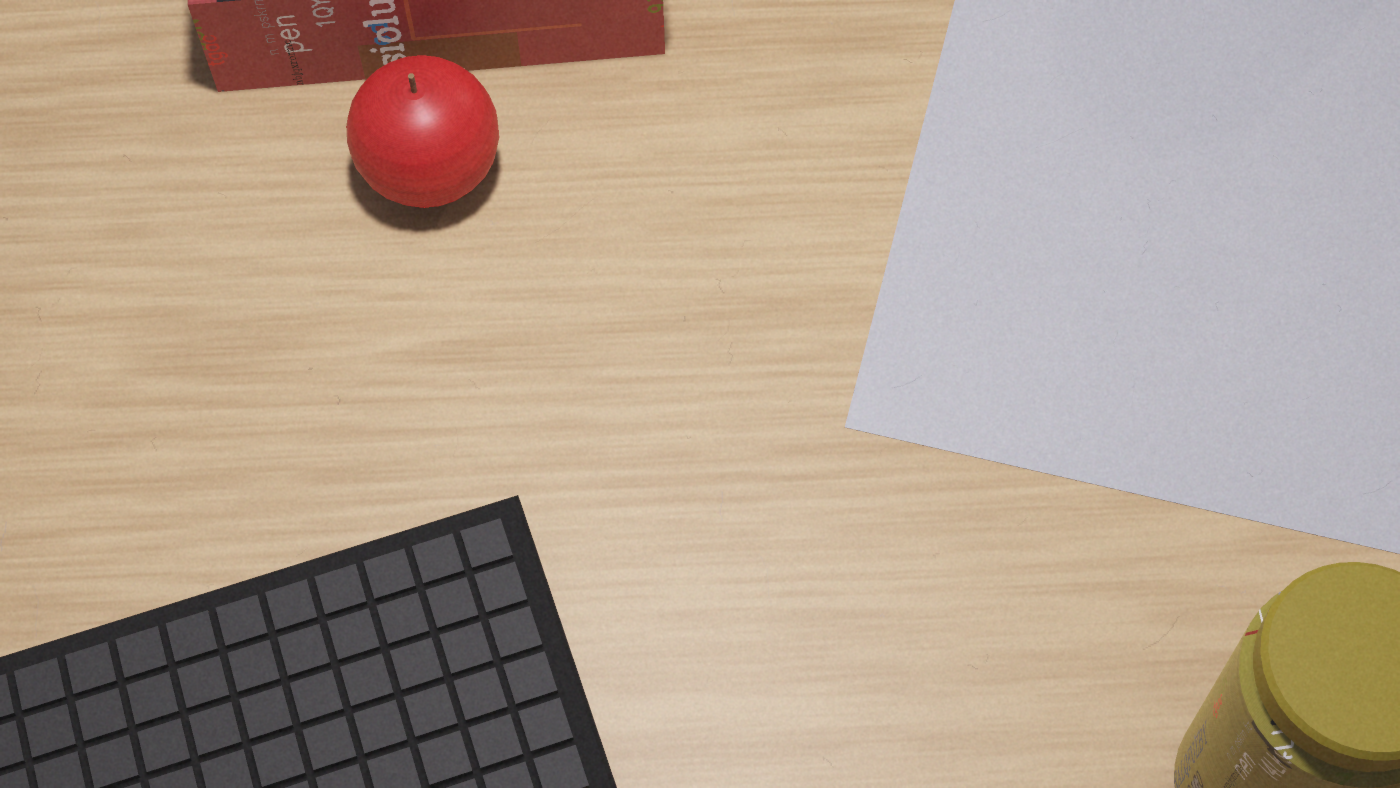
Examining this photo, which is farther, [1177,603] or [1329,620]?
[1177,603]

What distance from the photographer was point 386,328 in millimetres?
884

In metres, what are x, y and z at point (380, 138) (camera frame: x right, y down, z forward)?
(-0.128, -0.102, 0.867)

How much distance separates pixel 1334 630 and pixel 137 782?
420mm

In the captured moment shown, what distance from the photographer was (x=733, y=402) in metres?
0.867

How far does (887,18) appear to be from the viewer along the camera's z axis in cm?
95.4

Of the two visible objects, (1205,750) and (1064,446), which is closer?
(1205,750)

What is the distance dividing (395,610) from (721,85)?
0.279 metres

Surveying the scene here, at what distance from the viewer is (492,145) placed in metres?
0.885

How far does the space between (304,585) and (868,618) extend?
0.213 m

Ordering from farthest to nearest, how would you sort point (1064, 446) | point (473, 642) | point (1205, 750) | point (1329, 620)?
point (1064, 446), point (473, 642), point (1205, 750), point (1329, 620)

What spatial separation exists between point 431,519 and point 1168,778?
0.295 m

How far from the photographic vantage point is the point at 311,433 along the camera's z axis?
33.93 inches

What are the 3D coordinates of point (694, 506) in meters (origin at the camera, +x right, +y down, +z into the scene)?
(-0.002, 0.044, 0.846)

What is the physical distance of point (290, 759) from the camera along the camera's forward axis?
0.782m

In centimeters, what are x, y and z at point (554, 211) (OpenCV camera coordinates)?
(-6.1, -7.7, 90.9)

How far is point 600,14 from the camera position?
3.005 feet

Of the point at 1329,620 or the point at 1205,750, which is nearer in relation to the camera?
the point at 1329,620

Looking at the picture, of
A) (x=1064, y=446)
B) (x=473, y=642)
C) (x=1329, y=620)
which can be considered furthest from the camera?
(x=1064, y=446)

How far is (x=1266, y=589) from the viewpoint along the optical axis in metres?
0.827

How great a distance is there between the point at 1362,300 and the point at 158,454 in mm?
490

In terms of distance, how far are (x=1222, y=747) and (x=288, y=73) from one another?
1.583ft

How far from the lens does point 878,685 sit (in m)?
0.811
